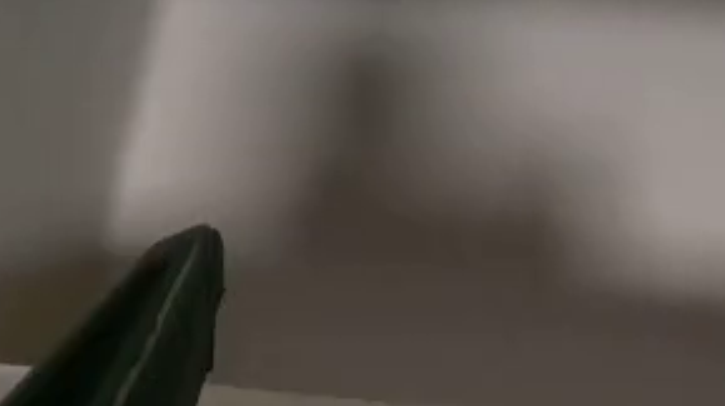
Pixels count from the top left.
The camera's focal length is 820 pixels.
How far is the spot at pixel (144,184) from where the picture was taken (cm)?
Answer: I'd say 34.5 centimetres.
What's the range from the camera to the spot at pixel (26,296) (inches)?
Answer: Its depth is about 11.2 inches.
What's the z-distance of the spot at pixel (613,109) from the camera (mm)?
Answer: Looks like 331 millimetres.
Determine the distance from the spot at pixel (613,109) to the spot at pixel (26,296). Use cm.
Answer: About 22.8 centimetres.
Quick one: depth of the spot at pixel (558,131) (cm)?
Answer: It's about 33.1 centimetres away.
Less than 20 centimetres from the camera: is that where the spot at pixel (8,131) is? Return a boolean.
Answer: false
